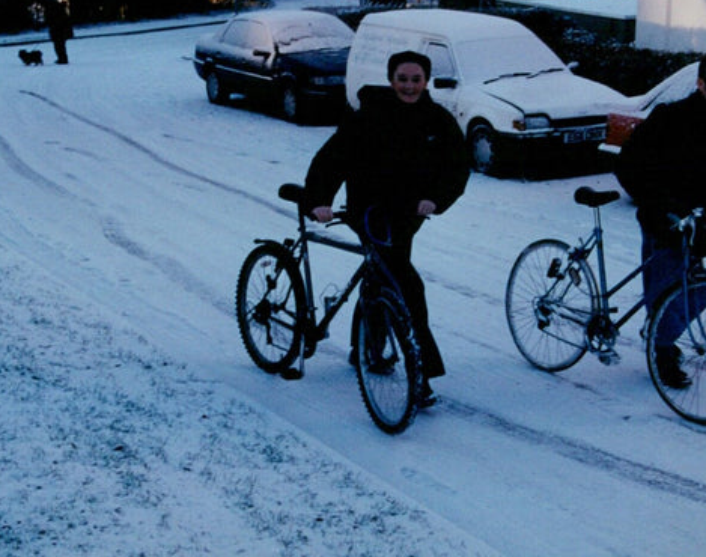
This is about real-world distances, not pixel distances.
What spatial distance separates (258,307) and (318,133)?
10295 mm

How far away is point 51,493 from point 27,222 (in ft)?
21.5

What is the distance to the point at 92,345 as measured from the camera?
7.75 m

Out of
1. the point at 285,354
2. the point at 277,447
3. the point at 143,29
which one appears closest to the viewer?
the point at 277,447

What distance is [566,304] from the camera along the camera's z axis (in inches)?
284

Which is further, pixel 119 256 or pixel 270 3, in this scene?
pixel 270 3

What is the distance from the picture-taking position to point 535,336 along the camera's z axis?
757 cm

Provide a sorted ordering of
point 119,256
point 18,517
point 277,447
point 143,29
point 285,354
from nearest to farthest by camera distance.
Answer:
point 18,517 < point 277,447 < point 285,354 < point 119,256 < point 143,29

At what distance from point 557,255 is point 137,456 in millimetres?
2762

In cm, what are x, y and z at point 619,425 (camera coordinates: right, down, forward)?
(136, 75, 653)

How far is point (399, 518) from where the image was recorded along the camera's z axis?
5317 millimetres

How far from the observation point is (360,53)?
16.5 meters

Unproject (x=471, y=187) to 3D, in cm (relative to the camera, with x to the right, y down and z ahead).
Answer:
(124, -95, 1342)

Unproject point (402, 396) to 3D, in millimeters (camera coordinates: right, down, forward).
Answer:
(246, 586, 6332)

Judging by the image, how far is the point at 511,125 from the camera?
13.7 m

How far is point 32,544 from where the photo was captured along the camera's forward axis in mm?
4905

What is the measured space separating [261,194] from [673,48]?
12.8 meters

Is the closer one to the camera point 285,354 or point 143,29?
point 285,354

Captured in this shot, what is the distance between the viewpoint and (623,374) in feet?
24.2

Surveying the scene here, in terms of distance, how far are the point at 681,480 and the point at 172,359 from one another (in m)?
3.18

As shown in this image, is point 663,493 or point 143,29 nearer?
point 663,493

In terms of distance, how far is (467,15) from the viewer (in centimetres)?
1579

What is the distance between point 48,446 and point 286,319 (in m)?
1.76
